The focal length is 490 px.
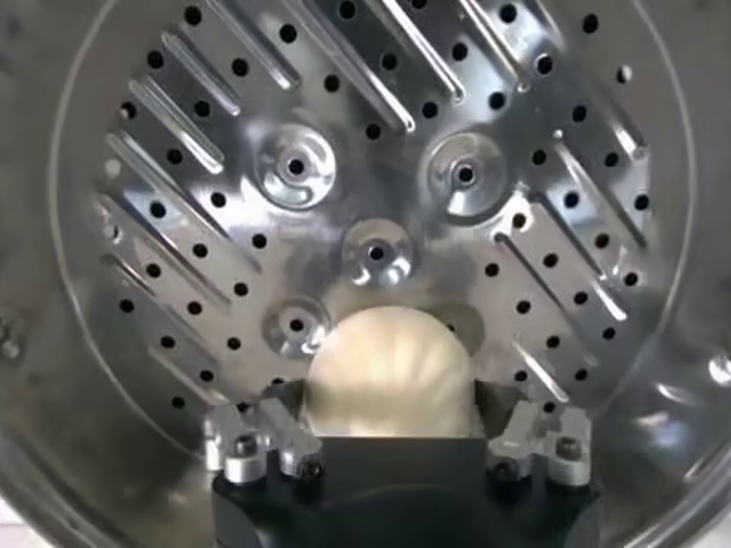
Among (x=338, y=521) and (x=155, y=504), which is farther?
(x=155, y=504)

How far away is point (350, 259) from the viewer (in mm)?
223

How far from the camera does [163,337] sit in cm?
23.6

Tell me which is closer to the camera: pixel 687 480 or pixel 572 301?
pixel 687 480

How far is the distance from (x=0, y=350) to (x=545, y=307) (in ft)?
0.752

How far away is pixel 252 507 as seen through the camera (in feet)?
0.428

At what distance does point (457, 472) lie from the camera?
14.7 cm

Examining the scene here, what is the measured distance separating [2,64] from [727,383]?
0.936ft

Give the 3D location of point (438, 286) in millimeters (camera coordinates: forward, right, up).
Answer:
(227, 34, -6)

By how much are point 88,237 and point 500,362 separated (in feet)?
0.658

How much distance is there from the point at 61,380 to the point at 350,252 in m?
0.137

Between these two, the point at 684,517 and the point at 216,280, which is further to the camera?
the point at 216,280

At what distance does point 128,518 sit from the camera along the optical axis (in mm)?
198

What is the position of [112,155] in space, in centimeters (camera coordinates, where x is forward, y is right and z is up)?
(20.7, -10.8, 5.1)

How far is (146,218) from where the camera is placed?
217 mm

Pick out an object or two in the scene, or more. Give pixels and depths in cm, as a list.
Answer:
- basket (64, 224): 21.0 cm

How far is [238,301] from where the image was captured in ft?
0.754

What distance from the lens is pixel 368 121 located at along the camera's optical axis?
204mm
